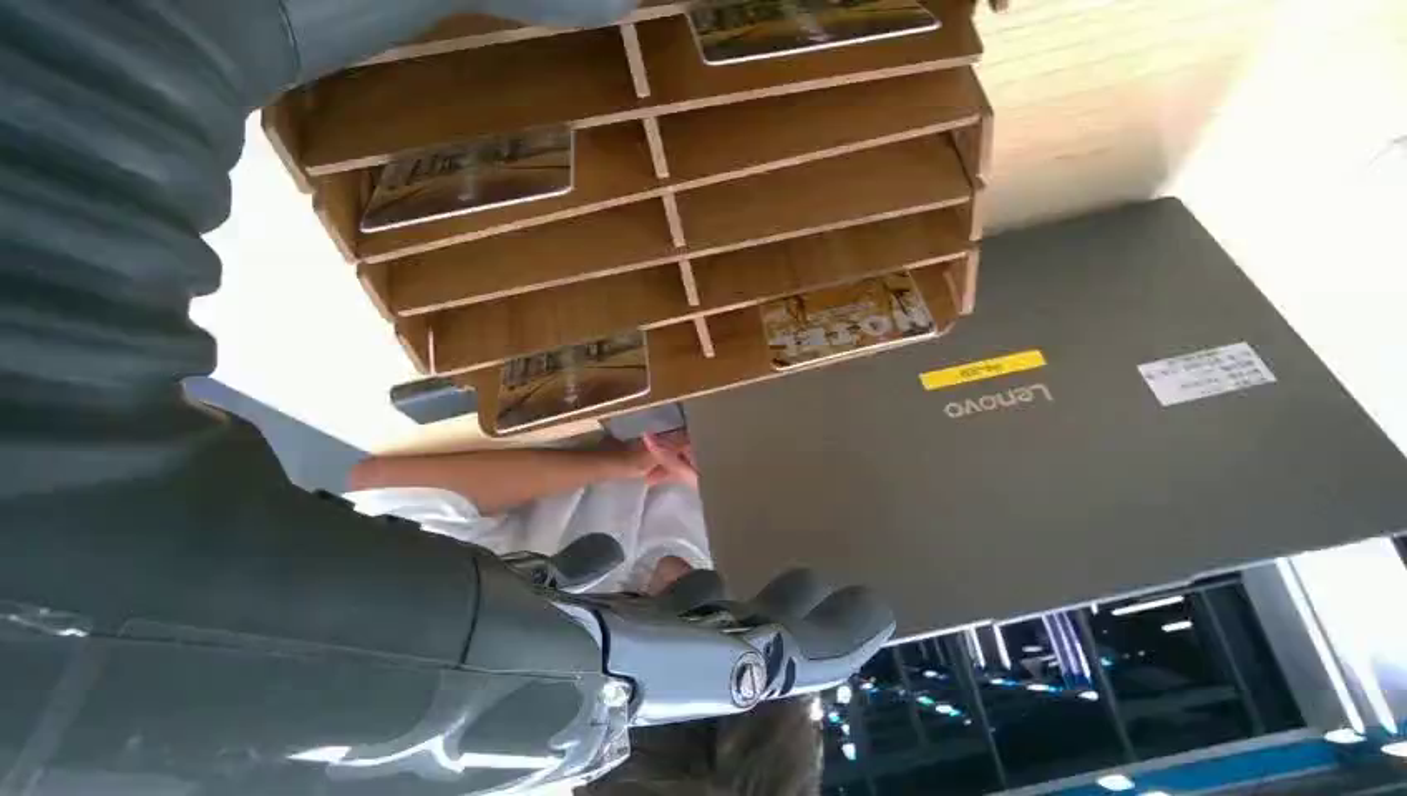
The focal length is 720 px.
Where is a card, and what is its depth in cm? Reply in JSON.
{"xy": [490, 173], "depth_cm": 18.9}
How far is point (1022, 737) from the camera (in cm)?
492.1
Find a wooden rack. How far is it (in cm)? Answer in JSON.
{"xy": [778, 141], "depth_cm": 21.7}
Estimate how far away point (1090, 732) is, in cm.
486.2
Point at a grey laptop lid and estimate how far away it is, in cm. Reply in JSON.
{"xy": [984, 496], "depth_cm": 37.2}
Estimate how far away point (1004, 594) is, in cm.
34.1
